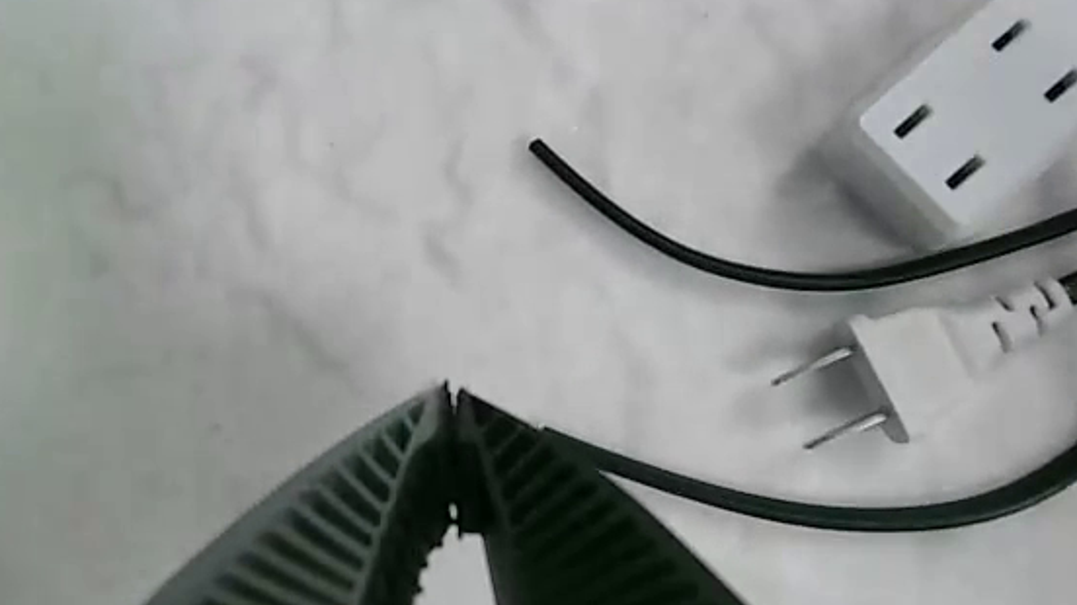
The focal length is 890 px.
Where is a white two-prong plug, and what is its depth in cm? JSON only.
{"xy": [919, 358], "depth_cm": 13.6}
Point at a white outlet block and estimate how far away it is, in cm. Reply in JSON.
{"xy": [994, 104], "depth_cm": 13.6}
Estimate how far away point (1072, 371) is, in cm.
14.6
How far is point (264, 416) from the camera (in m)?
0.17
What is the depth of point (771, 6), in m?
0.15
